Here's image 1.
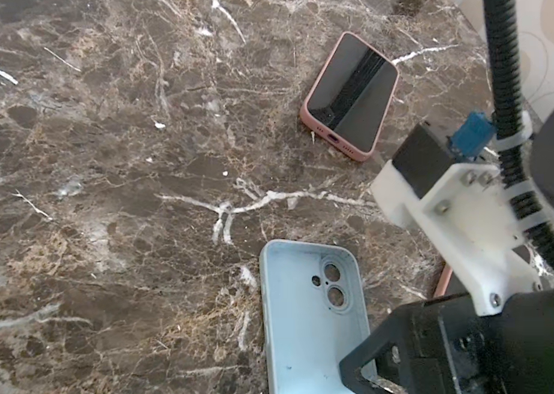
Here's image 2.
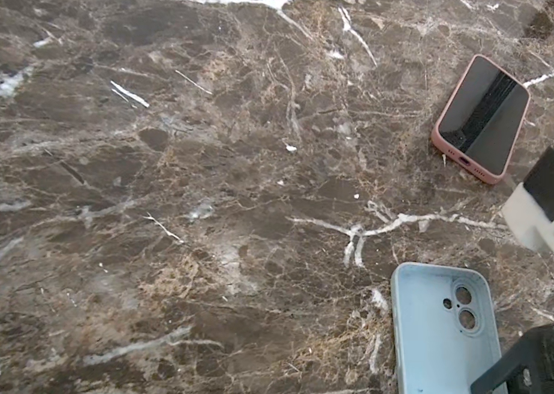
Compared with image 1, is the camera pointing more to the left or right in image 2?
Left
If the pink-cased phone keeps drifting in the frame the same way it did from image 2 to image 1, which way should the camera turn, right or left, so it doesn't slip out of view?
Left
